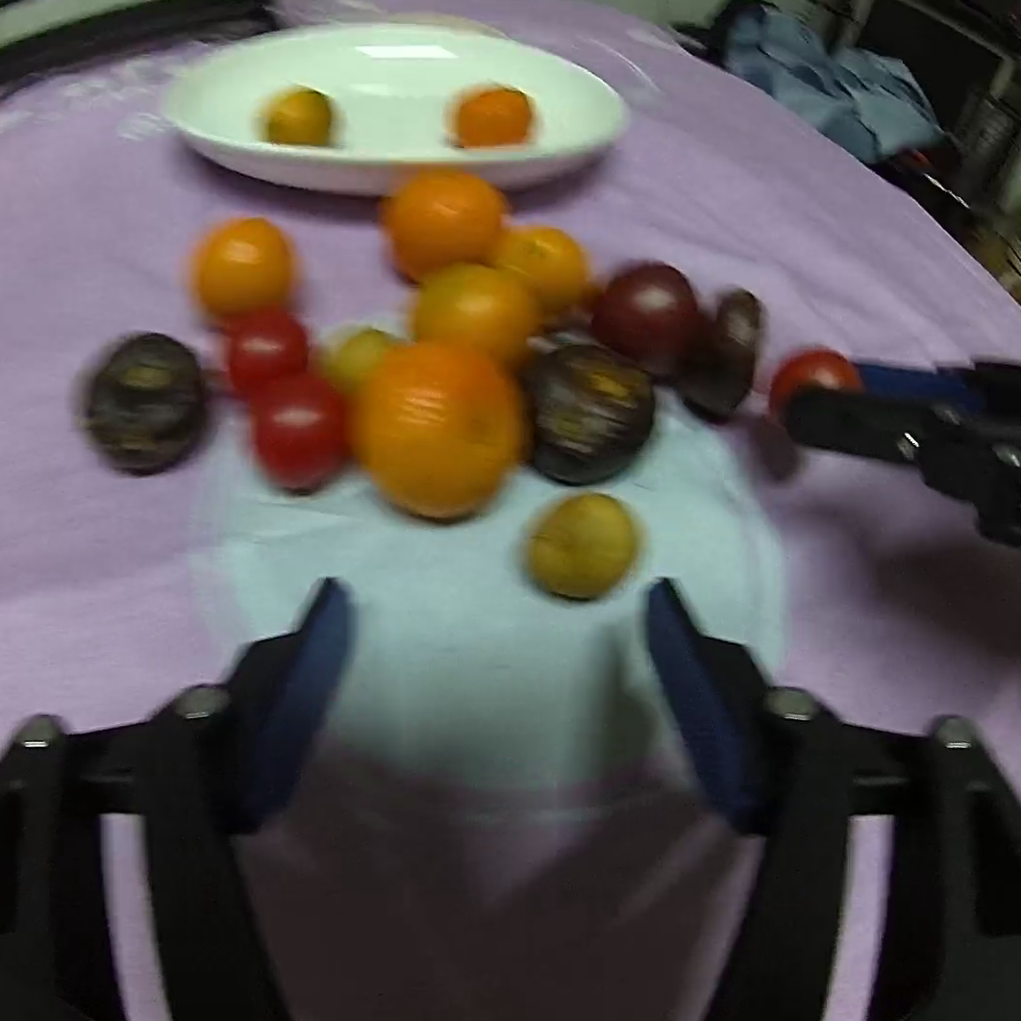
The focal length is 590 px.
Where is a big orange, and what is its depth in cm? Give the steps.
Pixel: (438, 421)
Edge pixels: (384, 495), (490, 360)
Span in pixels = sqrt((490 - 384)^2 + (495 - 360)^2) = 172 px
Real span: about 4.2 cm
Distance from the camera = focal length * real span / span in pixels = 590 * 4.2 / 172 = 14.4 cm
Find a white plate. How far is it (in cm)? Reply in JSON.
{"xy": [390, 79], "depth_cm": 33.9}
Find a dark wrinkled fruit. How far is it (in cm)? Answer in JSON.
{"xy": [145, 400], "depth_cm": 14.2}
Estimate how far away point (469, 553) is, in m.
0.148
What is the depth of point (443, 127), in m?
0.297
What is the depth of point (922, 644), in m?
0.143
